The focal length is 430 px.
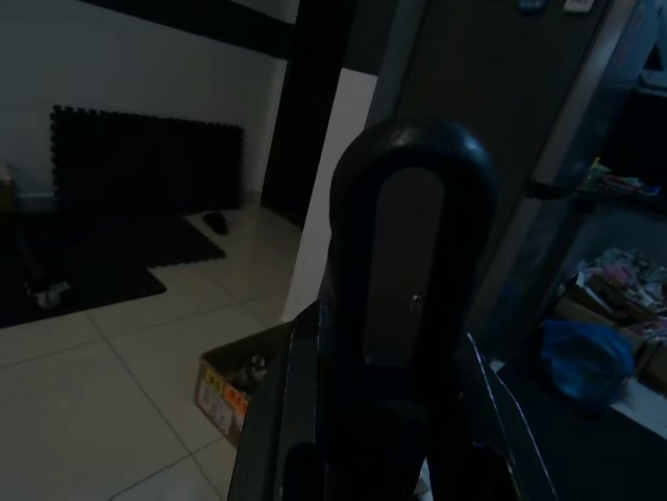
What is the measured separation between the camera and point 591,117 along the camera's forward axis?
1.146m

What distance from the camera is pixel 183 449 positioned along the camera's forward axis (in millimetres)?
1208

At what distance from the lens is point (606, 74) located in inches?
41.95

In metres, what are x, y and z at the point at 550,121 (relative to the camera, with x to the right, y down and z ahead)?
(0.573, -0.341, 1.131)

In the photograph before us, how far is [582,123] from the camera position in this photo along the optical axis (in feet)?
3.592

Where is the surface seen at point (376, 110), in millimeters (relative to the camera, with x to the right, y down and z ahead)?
(135, -460, 1408)

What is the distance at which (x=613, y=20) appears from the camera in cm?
102.8

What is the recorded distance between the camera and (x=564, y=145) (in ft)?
3.641

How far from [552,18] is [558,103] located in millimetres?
226

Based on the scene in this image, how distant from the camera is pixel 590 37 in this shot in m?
1.064

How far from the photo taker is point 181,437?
1.239 m

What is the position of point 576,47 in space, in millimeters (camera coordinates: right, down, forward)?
(616, -515, 1084)

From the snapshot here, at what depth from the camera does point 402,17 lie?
1.315 m
